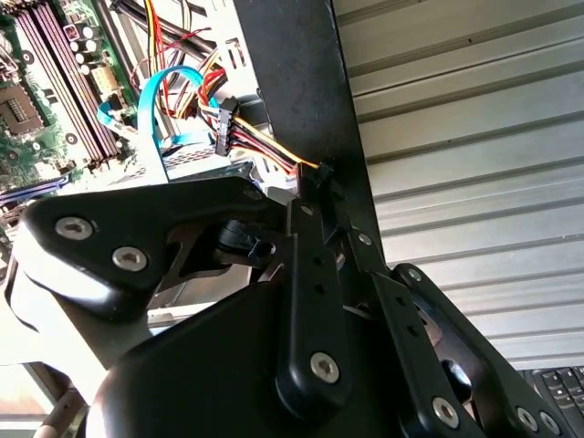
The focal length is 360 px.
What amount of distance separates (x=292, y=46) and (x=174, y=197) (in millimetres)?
79

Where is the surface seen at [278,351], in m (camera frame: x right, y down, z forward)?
(-0.002, 0.026, 0.070)

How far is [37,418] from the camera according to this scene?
0.556 meters

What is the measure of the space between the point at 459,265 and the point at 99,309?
37.3 centimetres

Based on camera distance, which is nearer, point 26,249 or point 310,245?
point 26,249

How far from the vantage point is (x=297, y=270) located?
8.6cm

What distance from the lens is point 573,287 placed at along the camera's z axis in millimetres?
367

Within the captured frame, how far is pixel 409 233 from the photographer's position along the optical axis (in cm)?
36.4

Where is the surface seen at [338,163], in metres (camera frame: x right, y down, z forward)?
(0.021, -0.023, 0.155)

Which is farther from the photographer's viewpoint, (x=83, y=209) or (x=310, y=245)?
(x=310, y=245)

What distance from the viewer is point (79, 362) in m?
0.066

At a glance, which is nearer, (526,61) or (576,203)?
(526,61)

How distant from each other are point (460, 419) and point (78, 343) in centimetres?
7.2

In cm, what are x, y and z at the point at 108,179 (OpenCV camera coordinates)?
(-18.0, -3.7, 35.4)

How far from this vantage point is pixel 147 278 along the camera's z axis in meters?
0.070

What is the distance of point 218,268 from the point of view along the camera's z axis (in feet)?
0.359

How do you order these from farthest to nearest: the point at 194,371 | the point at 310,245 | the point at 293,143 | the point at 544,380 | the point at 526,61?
the point at 544,380
the point at 526,61
the point at 293,143
the point at 310,245
the point at 194,371

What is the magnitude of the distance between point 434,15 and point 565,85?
11.9 centimetres

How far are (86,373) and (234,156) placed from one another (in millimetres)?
140

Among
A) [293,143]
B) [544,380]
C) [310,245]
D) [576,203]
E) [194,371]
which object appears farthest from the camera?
[544,380]

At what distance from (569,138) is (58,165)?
47.0 centimetres

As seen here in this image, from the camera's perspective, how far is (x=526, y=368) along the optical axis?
423mm

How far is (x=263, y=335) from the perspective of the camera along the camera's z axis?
7.4 centimetres
